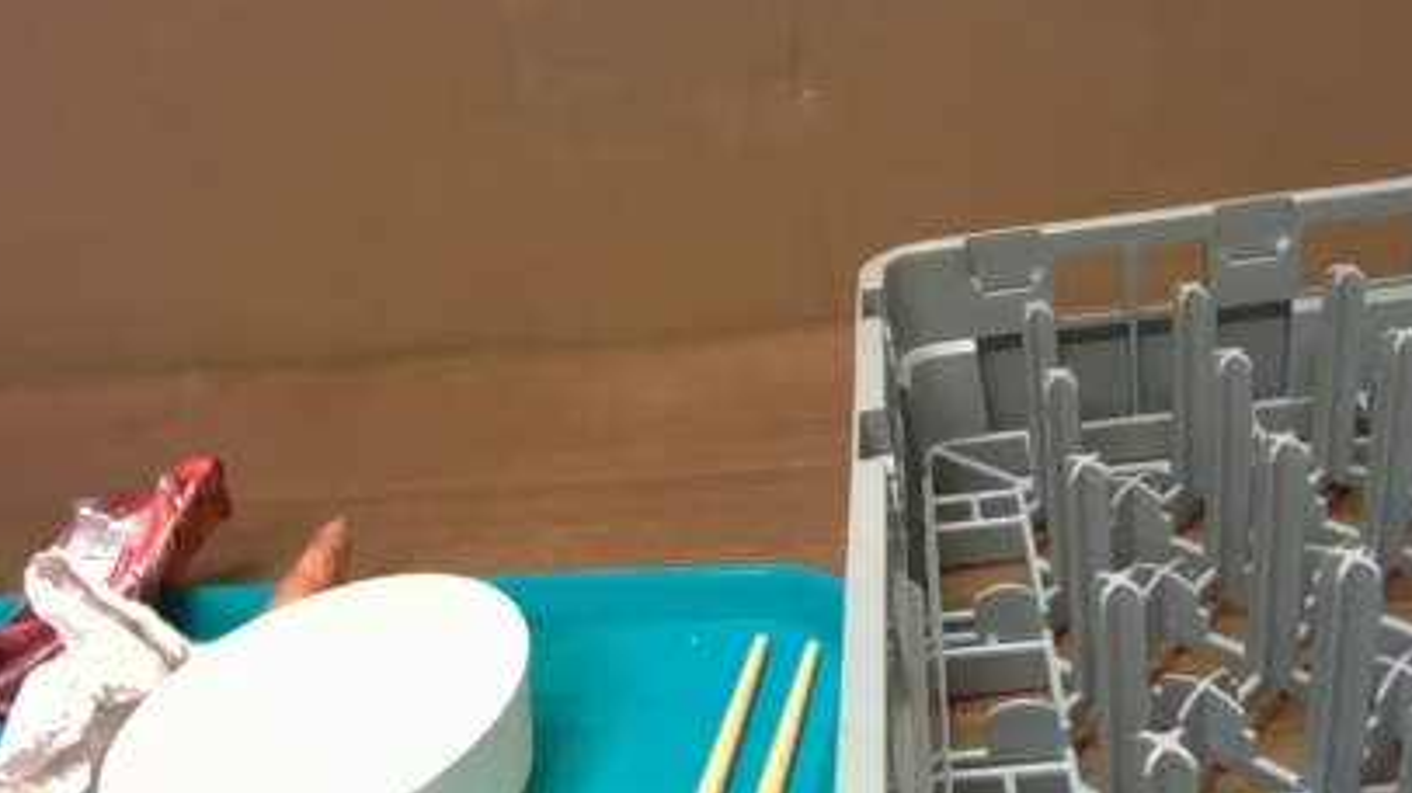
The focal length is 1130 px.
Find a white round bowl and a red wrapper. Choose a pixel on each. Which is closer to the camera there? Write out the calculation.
White round bowl: pixel (342, 721), depth ≈ 34.1 cm
Red wrapper: pixel (133, 537), depth ≈ 45.5 cm
Compare the depths: 34.1 < 45.5
Closer to the camera: white round bowl
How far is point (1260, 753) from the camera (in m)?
0.31
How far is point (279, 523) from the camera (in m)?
0.53
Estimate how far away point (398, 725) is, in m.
0.33
